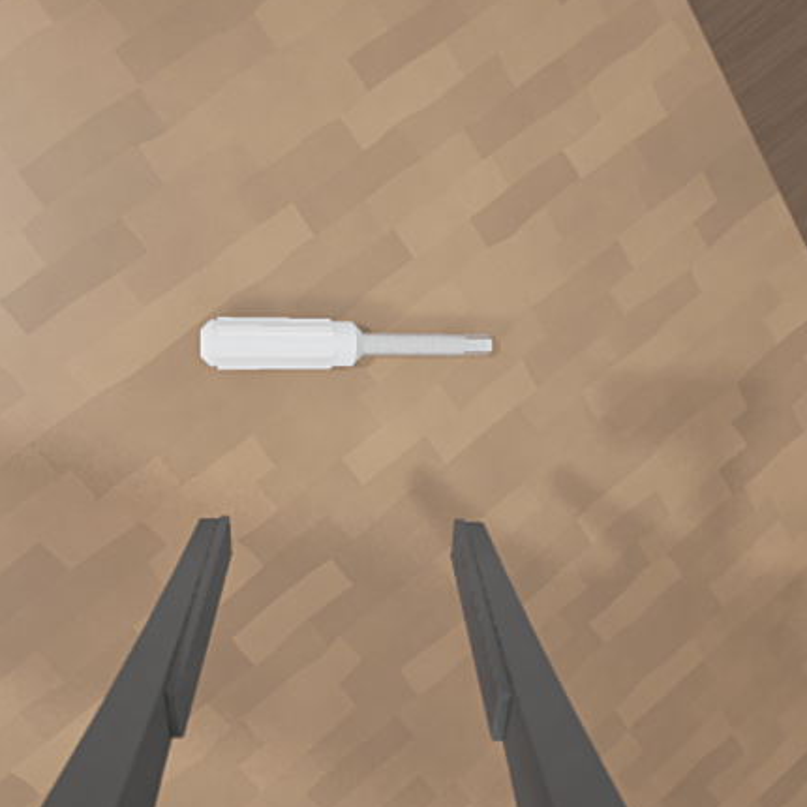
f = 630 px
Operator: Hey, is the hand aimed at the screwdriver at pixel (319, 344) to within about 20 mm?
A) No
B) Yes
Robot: B
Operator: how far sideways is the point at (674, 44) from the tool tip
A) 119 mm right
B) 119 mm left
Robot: A
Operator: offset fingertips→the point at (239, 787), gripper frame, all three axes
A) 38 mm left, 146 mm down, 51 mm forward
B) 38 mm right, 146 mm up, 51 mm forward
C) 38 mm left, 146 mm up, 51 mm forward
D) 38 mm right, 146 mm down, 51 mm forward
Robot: A
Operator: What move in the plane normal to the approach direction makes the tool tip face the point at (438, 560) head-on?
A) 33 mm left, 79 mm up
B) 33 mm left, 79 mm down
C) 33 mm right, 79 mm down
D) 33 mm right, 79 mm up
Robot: C
